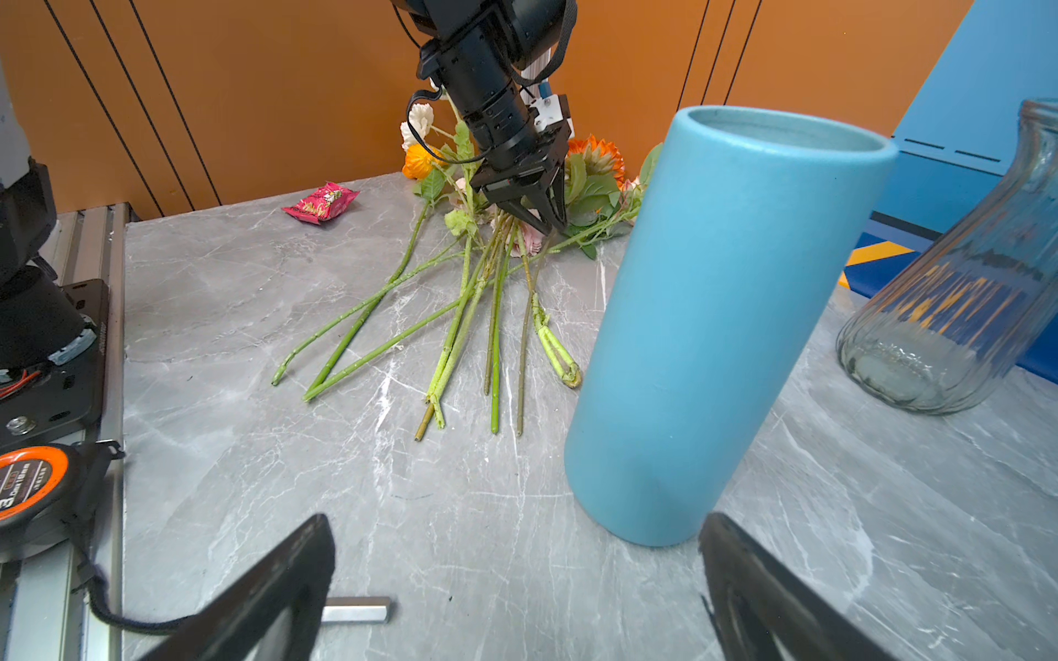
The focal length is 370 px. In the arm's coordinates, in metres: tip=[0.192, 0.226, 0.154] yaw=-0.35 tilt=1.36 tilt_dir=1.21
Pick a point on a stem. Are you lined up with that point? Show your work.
Stem: at (314, 393)
Where the gripper would land if lowered straight down: below the picture
Gap right in the picture ≈ -0.150 m
Gap up in the picture ≈ 0.157 m
Picture right, in the arm's axes = (cos(yaw), sin(yaw)) = (cos(-0.35), sin(-0.35)) = (0.939, -0.343)
Picture up, in the arm's axes = (-sin(yaw), cos(yaw)) = (0.343, 0.939)
Move = gap right * picture right + gap up * picture up = -0.150 * (0.939, -0.343) + 0.157 * (0.343, 0.939) = (-0.087, 0.199) m
New position = tip + move = (0.192, 0.226) + (-0.087, 0.199) = (0.105, 0.425) m
Length of the move = sqrt((-0.087)^2 + 0.199^2) = 0.217 m
Lined up (within 0.02 m)? 0.217 >= 0.02, so no
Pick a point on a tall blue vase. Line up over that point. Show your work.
Tall blue vase: at (766, 184)
Where the gripper would land if lowered straight down: below the picture
Gap right in the picture ≈ 0.076 m
Gap up in the picture ≈ 0.070 m
Picture right, in the arm's axes = (cos(yaw), sin(yaw)) = (cos(-0.35), sin(-0.35)) = (0.939, -0.343)
Picture up, in the arm's axes = (-sin(yaw), cos(yaw)) = (0.343, 0.939)
Move = gap right * picture right + gap up * picture up = 0.076 * (0.939, -0.343) + 0.070 * (0.343, 0.939) = (0.095, 0.040) m
New position = tip + move = (0.192, 0.226) + (0.095, 0.040) = (0.287, 0.266) m
Length of the move = sqrt(0.095^2 + 0.040^2) = 0.103 m
Lined up before the move (within 0.02 m)? 0.103 >= 0.02, so no
